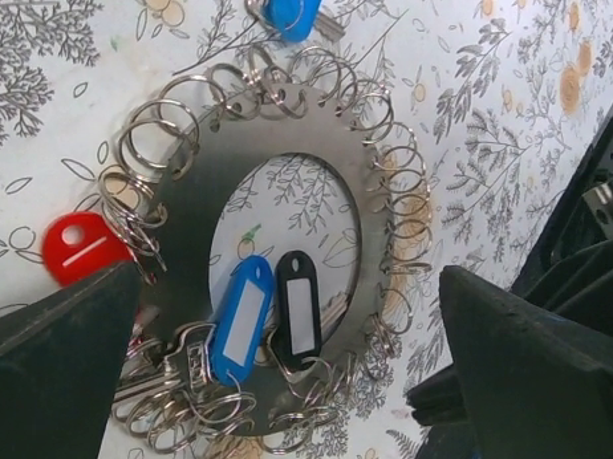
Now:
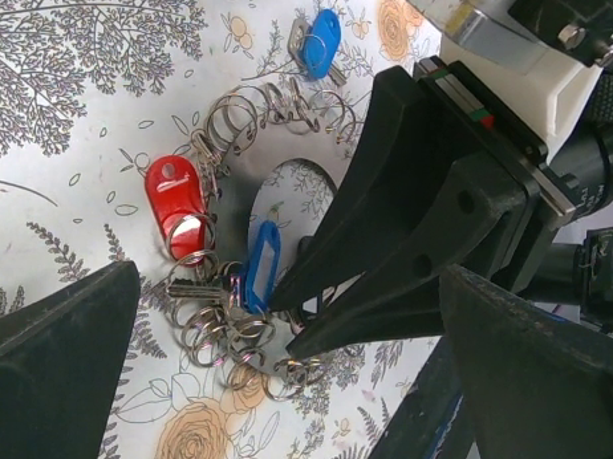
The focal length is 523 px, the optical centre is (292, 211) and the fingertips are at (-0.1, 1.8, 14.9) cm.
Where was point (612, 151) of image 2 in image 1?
out of view
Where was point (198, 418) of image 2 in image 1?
out of view
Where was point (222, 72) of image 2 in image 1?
[138, 71]
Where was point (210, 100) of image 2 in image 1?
[122, 118]
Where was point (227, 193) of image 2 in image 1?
[170, 239]
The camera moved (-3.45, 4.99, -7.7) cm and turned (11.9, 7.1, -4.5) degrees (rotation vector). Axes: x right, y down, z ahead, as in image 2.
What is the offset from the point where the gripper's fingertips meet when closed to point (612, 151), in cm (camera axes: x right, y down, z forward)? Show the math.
Same point in image 1: out of view, so can't triangulate
Estimated depth ≈ 18.8 cm
Right of the camera ≈ 11.7 cm
Down from the camera ≈ -2.2 cm
Offset = (right, down, depth) - fingertips = (11.7, -2.2, 18.8) - (-0.1, 1.8, 14.9) = (11.8, -4.0, 3.9) cm
Between the fingers? no
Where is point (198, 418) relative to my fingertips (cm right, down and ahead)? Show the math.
Same point in image 1: out of view, so can't triangulate
Estimated depth ≈ 22.8 cm
Right of the camera = (x - centre x) · depth / focal length = (198 - 292) · 22.8 / 523 = -4.1 cm
Down from the camera = (y - centre y) · depth / focal length = (418 - 211) · 22.8 / 523 = 9.0 cm
Offset = (right, down, depth) - fingertips = (-4.1, 9.0, 22.8) - (-0.1, 1.8, 14.9) = (-4.0, 7.2, 7.9) cm
Between the fingers? no
